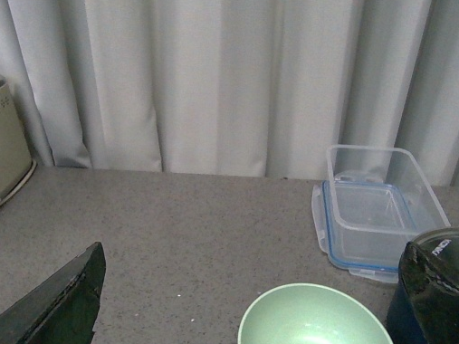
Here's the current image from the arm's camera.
Query: Can you tell me how I should move the hand, sideways, vertically and forward or back, to get to the green bowl near (319, 337), in centimeters?
Result: 9.4cm to the right, 25.3cm down, 15.1cm forward
